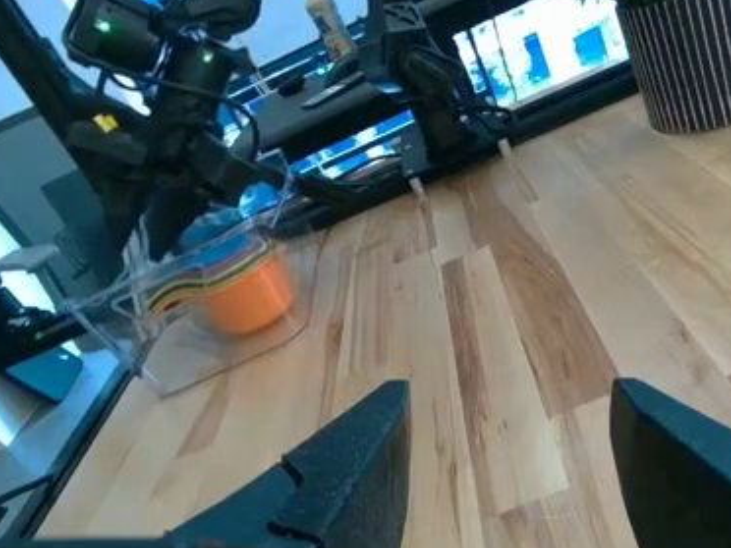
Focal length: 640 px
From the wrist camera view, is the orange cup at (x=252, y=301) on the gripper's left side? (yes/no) Yes.
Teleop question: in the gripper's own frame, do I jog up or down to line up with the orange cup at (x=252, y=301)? Down.
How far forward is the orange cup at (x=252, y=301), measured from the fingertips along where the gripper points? About 0.388 m.
